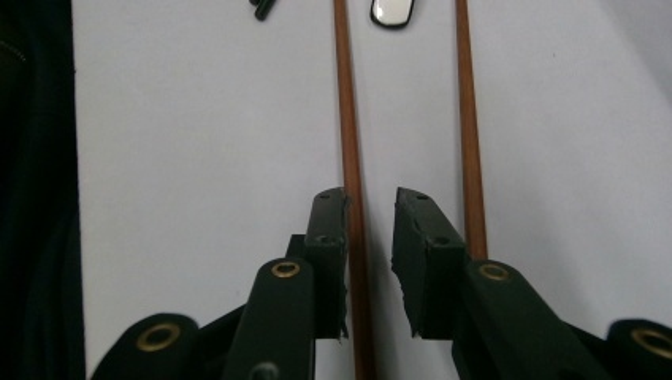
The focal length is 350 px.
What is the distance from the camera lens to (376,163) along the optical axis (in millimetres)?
127

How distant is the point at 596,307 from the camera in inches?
4.31

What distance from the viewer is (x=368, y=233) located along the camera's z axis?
0.354 feet

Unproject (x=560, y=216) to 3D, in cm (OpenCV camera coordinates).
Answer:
(7.8, 0.9, 11.9)

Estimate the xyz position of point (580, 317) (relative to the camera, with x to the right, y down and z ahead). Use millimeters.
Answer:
(78, 41, 109)

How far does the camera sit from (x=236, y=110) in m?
0.14

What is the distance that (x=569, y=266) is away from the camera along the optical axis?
0.373ft

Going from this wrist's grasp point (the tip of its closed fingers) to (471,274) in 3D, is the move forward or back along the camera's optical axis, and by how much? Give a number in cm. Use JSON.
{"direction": "back", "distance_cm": 4.7}

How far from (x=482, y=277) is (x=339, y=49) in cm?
11.0

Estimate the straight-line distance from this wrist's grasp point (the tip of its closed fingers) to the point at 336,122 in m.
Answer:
0.04

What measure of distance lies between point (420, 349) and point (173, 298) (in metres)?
0.08

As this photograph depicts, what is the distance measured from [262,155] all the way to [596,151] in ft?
0.41

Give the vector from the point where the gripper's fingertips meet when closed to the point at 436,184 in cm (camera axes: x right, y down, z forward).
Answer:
(2.7, -0.9, 1.1)

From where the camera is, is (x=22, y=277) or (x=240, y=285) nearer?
(x=240, y=285)

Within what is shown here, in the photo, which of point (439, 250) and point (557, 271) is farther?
point (557, 271)

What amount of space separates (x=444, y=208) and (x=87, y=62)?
0.16 m

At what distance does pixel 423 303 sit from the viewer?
0.233 ft

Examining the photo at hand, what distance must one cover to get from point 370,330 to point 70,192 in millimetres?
190

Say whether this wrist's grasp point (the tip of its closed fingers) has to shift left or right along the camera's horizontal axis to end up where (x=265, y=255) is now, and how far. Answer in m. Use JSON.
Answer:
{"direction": "left", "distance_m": 0.033}

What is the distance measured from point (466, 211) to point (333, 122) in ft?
0.19

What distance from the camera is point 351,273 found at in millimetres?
106

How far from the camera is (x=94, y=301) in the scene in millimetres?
113

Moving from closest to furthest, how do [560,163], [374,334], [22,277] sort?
[374,334]
[560,163]
[22,277]

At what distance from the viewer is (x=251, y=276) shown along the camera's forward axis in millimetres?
115

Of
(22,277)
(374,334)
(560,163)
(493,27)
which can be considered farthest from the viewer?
(22,277)

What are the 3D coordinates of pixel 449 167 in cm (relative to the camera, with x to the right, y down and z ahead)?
(4.1, -0.8, 12.6)

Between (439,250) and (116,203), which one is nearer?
(439,250)
